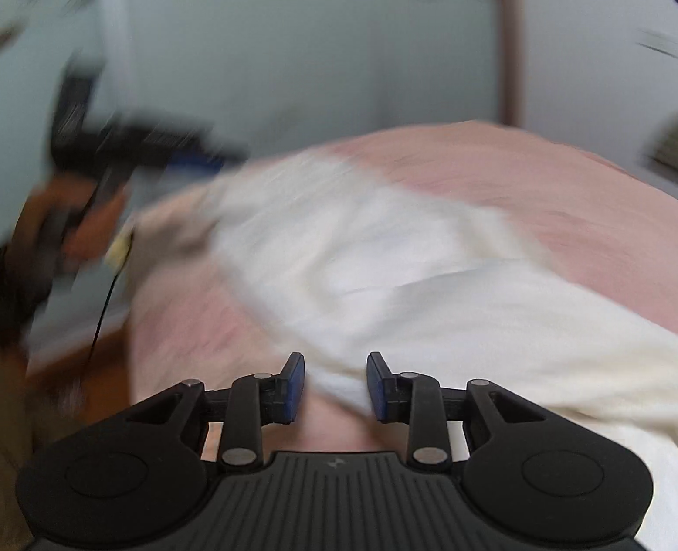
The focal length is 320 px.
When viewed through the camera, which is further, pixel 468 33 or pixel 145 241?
pixel 468 33

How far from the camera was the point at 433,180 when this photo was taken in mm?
436

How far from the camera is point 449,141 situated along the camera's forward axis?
1.965ft

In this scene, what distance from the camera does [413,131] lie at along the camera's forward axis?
0.67 meters

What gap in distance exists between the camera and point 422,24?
1.01 meters

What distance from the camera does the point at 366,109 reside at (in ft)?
3.57

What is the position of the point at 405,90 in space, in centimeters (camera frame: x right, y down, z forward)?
(26.4, -74.1, 113.0)

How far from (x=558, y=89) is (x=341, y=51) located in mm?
1120

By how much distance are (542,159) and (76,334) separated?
4.737ft

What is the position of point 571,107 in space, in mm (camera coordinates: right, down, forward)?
(1133, -842, 1140)

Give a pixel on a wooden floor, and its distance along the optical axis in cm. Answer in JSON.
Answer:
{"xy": [106, 391], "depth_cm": 93.4}

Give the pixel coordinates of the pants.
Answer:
(383, 263)

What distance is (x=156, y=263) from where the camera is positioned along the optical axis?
33.6cm

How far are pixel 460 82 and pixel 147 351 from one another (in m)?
1.58

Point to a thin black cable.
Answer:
(103, 311)

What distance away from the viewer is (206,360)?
0.684 feet

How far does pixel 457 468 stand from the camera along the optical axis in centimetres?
5.5

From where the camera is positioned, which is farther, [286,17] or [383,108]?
[383,108]

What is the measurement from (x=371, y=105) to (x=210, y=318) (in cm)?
109.6

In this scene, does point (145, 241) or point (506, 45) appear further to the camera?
point (506, 45)
